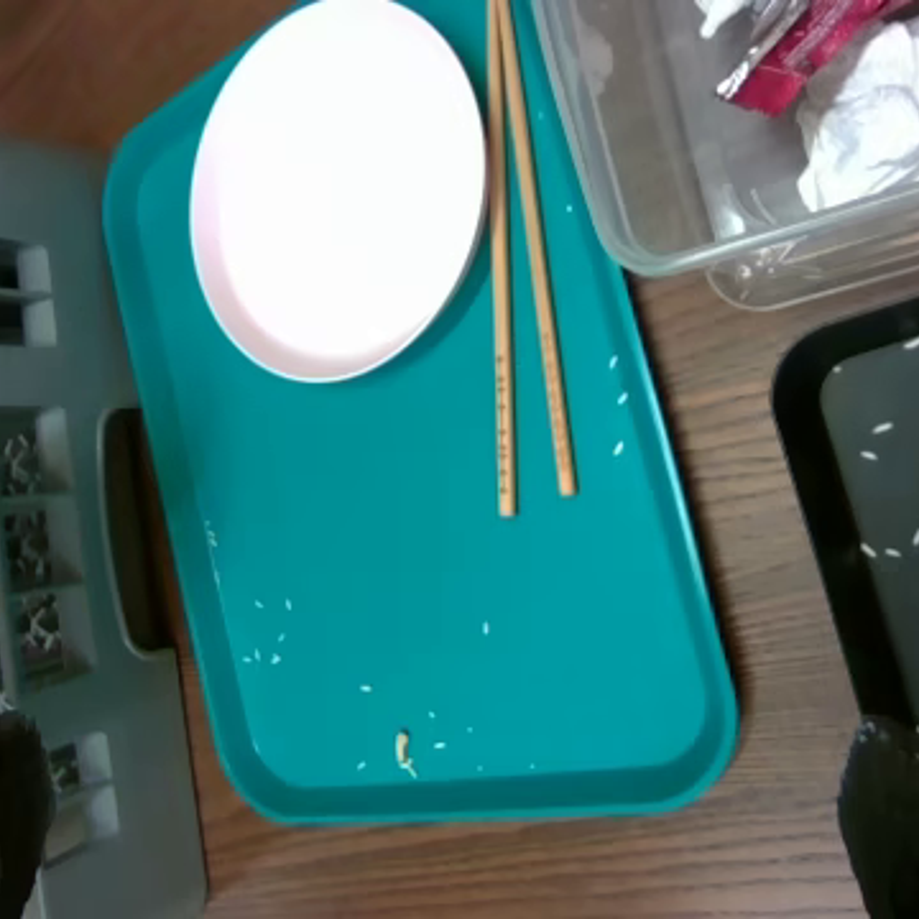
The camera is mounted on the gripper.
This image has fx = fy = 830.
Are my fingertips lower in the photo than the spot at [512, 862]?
no

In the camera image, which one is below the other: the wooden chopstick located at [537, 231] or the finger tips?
the finger tips

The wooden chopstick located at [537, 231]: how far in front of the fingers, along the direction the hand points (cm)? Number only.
30.5

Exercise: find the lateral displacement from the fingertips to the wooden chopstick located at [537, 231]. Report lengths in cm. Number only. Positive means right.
4.0

